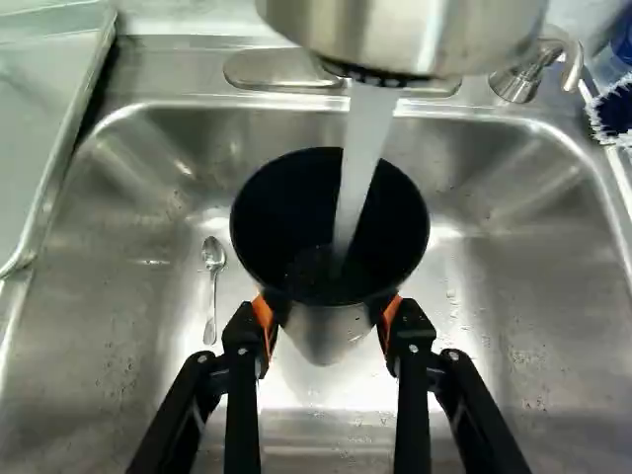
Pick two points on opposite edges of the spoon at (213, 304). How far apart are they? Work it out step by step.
Physical size: about 16.9 cm
Edges: (213, 237), (213, 343)
Apparent size = 343 - 237 = 106 px
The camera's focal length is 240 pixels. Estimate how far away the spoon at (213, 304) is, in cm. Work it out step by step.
Distance = focal length * physical size / apparent size = 240 * 16.9 / 106 = 38.3 cm
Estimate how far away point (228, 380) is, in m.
0.109
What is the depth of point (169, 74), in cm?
25.5
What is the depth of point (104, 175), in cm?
24.2
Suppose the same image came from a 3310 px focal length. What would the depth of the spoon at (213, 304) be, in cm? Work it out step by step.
Distance = focal length * physical size / apparent size = 3310 * 16.9 / 106 = 527.7 cm
